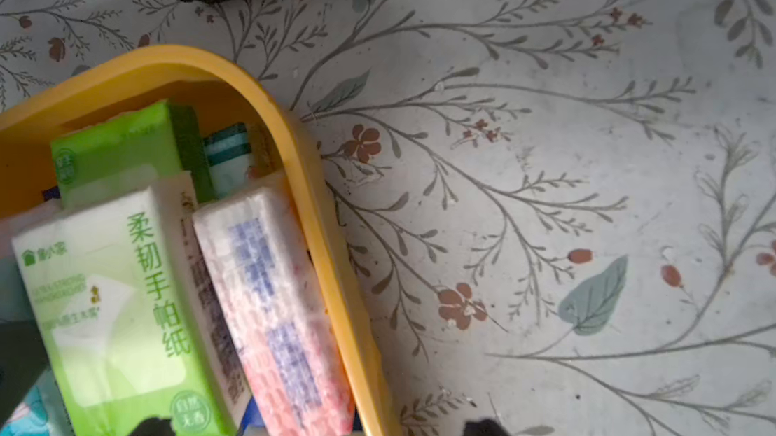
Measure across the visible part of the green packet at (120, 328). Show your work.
Actual span ≈ 5.5 cm
Endpoints: (46, 349), (217, 302)
Apparent span = √((217 − 46)² + (349 − 302)²) = 177 px
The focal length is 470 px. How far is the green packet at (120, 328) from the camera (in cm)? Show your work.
Depth = focal length × actual span ÷ apparent span = 470 × 5.5 ÷ 177 = 14.6 cm
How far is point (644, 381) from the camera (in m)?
0.18
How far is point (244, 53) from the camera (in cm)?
22.4
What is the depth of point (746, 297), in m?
0.17
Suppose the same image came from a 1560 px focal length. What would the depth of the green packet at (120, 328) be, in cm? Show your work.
Depth = focal length × actual span ÷ apparent span = 1560 × 5.5 ÷ 177 = 48.5 cm
